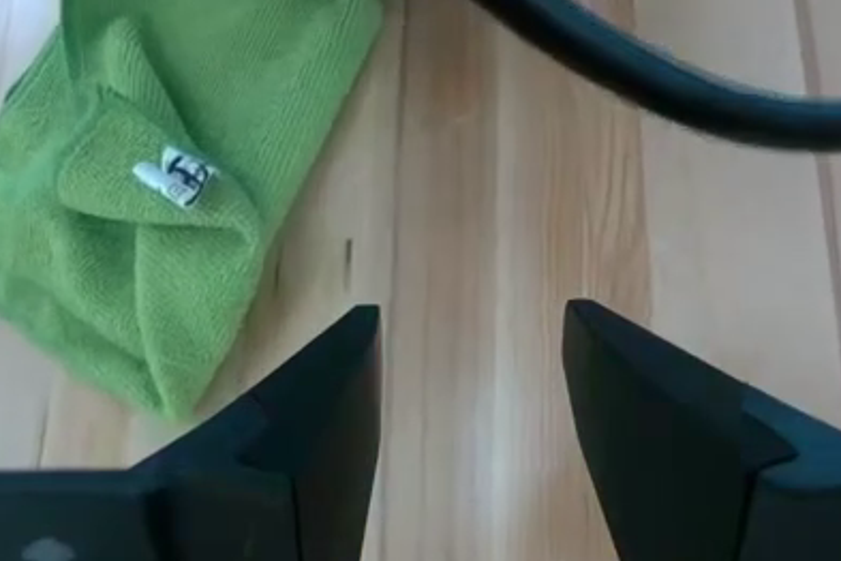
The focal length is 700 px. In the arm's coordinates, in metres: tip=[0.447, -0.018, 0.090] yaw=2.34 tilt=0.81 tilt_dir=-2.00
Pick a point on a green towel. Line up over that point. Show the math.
Green towel: pixel (200, 58)
Where the gripper would land: (564, 402)
Error right in the image ≈ -0.115 m
Error up in the image ≈ 0.124 m
Image right, in the arm's axes = (cos(yaw), sin(yaw)) = (cos(2.34), sin(2.34)) = (-0.696, 0.718)
Image up, in the arm's axes = (-sin(yaw), cos(yaw)) = (-0.718, -0.696)
Move = error right × image right + error up × image up = -0.115 × (-0.696, 0.718) + 0.124 × (-0.718, -0.696) = (-0.009, -0.169) m
New position = tip + move = (0.447, -0.018) + (-0.009, -0.169) = (0.438, -0.187) m
Distance to move = √((-0.009)² + (-0.169)²) = 0.169 m
Lined up before moving (within 0.02 m)? 0.169 ≥ 0.02, so no
